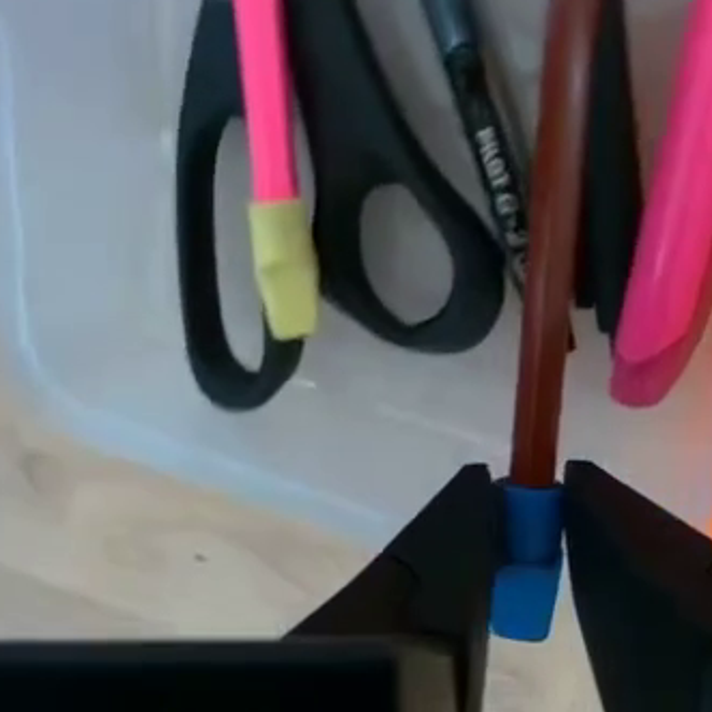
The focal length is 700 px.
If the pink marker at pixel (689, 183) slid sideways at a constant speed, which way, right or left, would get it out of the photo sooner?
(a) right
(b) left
a
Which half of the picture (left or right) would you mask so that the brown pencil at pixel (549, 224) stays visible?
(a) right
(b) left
b
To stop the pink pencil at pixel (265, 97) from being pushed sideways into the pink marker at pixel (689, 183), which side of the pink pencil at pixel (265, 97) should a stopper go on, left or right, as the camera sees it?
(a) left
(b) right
b
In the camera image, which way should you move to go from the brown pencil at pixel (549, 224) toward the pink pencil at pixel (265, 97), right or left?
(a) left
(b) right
a
